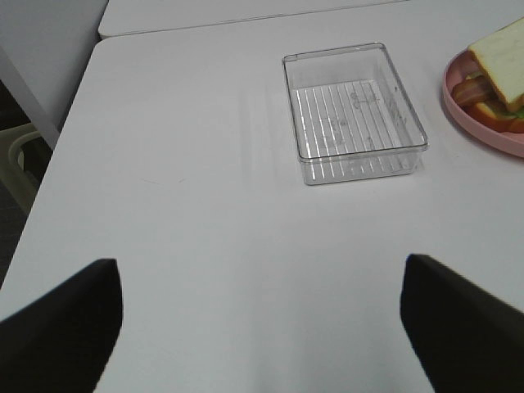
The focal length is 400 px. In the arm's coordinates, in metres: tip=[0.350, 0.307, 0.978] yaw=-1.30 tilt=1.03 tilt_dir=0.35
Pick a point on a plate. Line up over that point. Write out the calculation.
Plate: at (510, 142)
Spot straight below the gripper: below the image
Offset right in the image ≈ 0.242 m
Offset up in the image ≈ 0.244 m
Image right, in the arm's axes = (cos(yaw), sin(yaw)) = (cos(-1.30), sin(-1.30)) = (0.267, -0.964)
Image up, in the arm's axes = (-sin(yaw), cos(yaw)) = (0.964, 0.267)
Move = offset right · image right + offset up · image up = 0.242 · (0.267, -0.964) + 0.244 · (0.964, 0.267) = (0.300, -0.168) m
New position = tip + move = (0.350, 0.307) + (0.300, -0.168) = (0.650, 0.139) m
Length of the move = √(0.300² + (-0.168)²) = 0.344 m
Already lined up (within 0.02 m)? 0.344 ≥ 0.02, so no
